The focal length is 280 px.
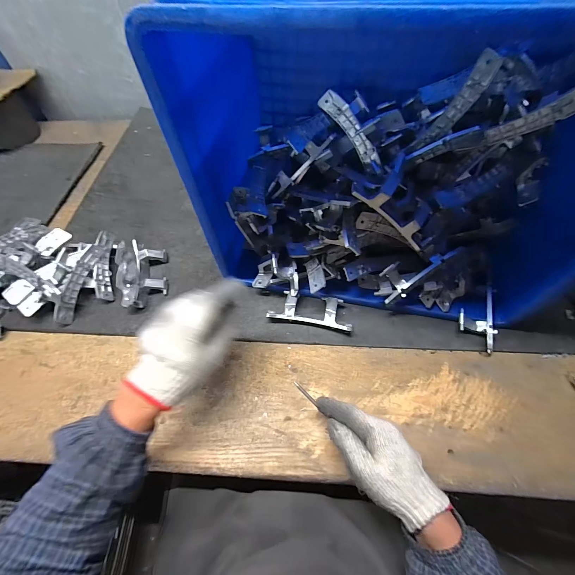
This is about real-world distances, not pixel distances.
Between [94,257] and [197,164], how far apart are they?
327 mm

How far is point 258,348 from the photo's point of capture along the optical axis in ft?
1.597

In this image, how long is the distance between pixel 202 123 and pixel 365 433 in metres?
0.446

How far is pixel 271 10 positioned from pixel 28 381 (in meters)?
0.622

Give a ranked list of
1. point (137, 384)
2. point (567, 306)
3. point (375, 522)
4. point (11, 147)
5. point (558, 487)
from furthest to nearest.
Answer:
point (11, 147)
point (567, 306)
point (375, 522)
point (558, 487)
point (137, 384)

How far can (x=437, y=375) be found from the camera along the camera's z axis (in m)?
0.452

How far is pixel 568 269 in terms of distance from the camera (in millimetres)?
394

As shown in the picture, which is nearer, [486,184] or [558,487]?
[558,487]

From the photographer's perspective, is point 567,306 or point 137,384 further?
point 567,306

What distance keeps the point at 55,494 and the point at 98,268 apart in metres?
0.398

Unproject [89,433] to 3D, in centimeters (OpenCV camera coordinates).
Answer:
(-20.3, 14.9, 28.5)

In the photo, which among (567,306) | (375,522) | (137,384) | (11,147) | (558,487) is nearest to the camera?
(137,384)

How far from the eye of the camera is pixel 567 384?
0.434m

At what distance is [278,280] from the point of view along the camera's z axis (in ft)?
1.676

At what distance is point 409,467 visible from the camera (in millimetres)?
316

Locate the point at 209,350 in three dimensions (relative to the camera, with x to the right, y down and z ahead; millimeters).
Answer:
(-92, 74, 327)

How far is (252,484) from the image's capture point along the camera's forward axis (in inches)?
17.95

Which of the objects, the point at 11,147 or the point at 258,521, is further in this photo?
the point at 11,147

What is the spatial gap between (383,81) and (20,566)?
2.386 feet

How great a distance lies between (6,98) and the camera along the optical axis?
754 millimetres

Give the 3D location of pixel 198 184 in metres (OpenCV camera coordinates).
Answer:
(-0.122, -0.141, 0.380)

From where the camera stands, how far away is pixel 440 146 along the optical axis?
16.45 inches

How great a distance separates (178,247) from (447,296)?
55.3 cm
